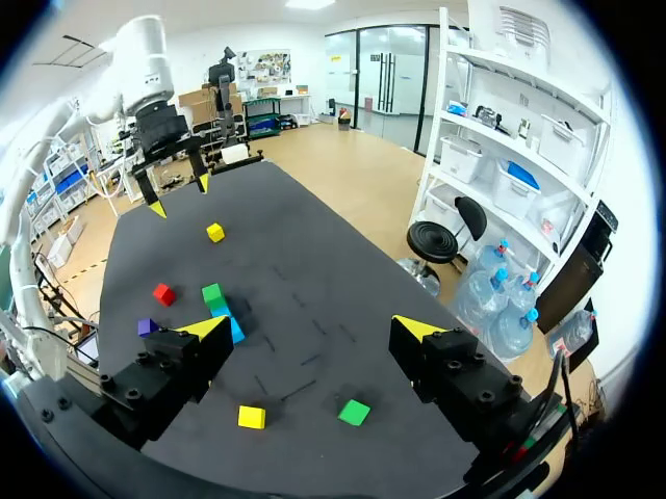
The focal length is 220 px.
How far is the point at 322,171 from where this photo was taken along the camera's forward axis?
245.8 centimetres

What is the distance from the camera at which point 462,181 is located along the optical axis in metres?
1.14

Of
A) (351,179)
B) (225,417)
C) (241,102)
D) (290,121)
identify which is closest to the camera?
(225,417)

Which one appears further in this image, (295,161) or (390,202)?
(295,161)

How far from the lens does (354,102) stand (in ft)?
11.69

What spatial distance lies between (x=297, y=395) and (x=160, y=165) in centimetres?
423.8

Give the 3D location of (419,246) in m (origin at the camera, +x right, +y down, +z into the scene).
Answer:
(0.505, 0.023, 1.020)

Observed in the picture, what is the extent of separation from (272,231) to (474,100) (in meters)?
1.72

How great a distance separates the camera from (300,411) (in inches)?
9.47

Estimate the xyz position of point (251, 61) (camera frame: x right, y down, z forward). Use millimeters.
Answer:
(-1301, -3490, 3022)

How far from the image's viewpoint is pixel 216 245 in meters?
0.49

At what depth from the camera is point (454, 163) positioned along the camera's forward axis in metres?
1.13

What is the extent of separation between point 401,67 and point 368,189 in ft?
7.56

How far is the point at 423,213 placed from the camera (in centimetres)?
151.6

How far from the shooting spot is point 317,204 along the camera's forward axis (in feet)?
2.00

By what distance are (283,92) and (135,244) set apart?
4.55 metres

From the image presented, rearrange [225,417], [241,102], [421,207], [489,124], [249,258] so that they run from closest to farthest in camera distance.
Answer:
[225,417], [249,258], [489,124], [421,207], [241,102]

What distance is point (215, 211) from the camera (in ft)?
1.93

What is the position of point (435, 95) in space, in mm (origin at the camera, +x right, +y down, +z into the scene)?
(1640, -2073, 2250)

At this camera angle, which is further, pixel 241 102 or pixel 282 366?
pixel 241 102

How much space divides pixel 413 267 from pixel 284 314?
1129 millimetres

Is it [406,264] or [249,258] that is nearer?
[249,258]

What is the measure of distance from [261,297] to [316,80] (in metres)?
4.98
